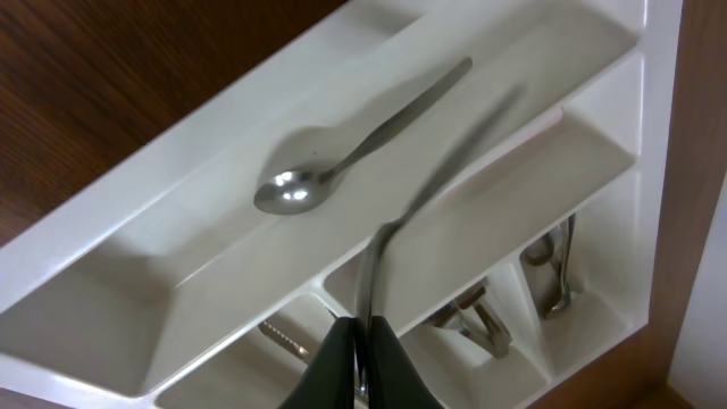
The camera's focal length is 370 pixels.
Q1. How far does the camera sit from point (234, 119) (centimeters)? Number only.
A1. 12.0

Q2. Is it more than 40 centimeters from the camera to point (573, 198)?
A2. No.

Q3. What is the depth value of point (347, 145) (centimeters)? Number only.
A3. 19.8

